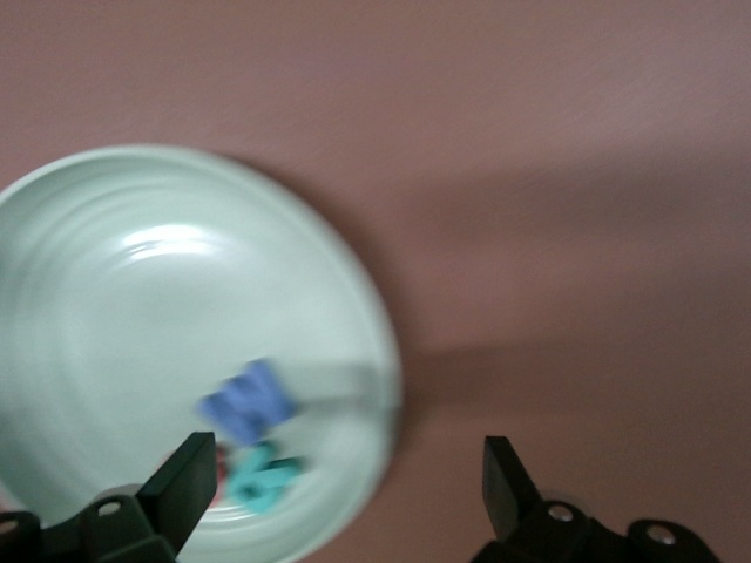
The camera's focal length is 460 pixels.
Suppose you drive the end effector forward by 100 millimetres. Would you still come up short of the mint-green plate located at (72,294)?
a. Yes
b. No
b
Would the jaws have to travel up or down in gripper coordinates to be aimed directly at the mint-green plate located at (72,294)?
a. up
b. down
a
